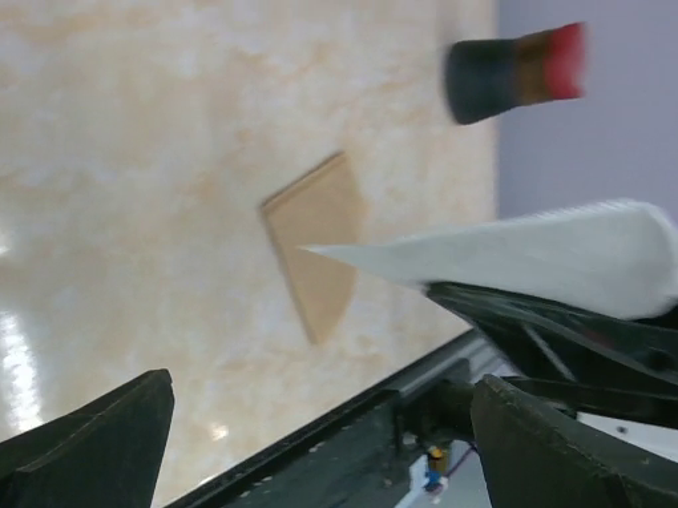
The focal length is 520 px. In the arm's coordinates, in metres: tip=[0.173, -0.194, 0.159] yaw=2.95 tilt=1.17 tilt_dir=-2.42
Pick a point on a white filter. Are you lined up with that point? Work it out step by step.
White filter: at (555, 262)
Where the gripper would land, going straight down: (53, 353)
Gap right in the image ≈ 0.053 m
Gap up in the image ≈ 0.036 m
Image right, in the arm's axes = (cos(yaw), sin(yaw)) = (cos(2.95), sin(2.95)) = (-0.982, 0.190)
Image up, in the arm's axes = (-sin(yaw), cos(yaw)) = (-0.190, -0.982)
Move = gap right × image right + gap up × image up = 0.053 × (-0.982, 0.190) + 0.036 × (-0.190, -0.982) = (-0.059, -0.025) m
Goal = tip + move = (0.173, -0.194) + (-0.059, -0.025) = (0.114, -0.219) m
Distance to move = √((-0.059)² + (-0.025)²) = 0.064 m
Lined up (within 0.02 m)? 0.064 ≥ 0.02, so no
